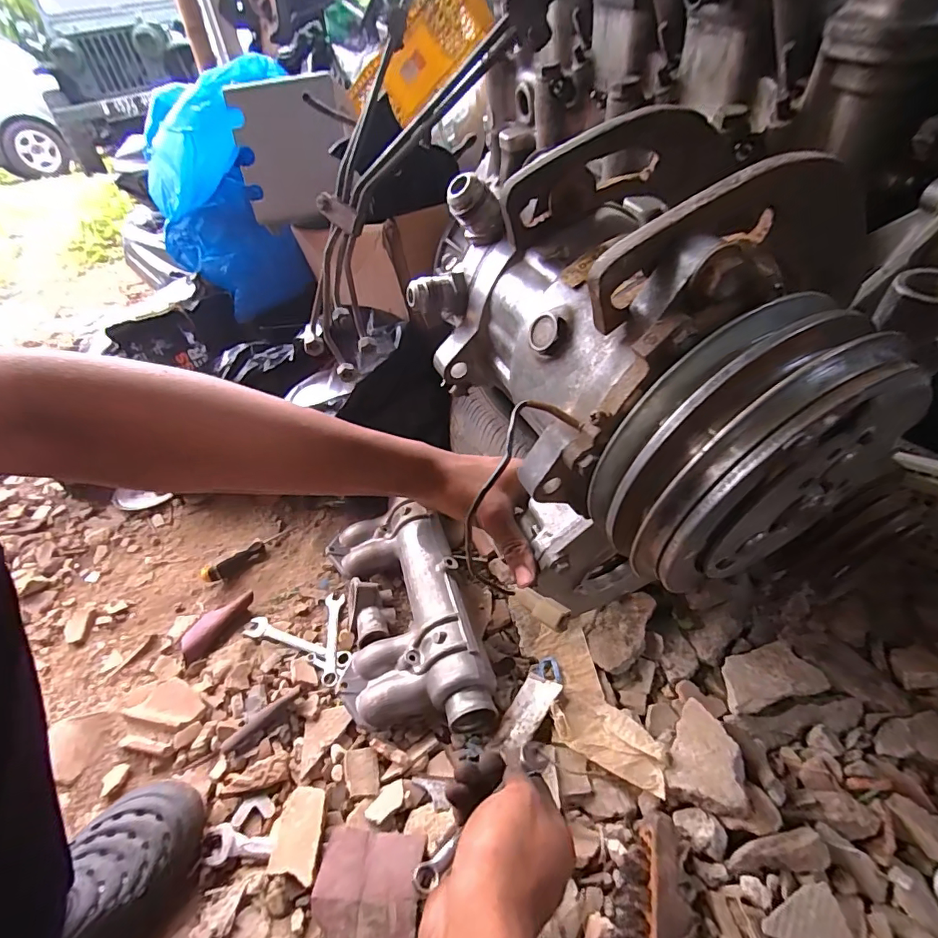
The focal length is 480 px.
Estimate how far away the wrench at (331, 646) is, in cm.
66.3
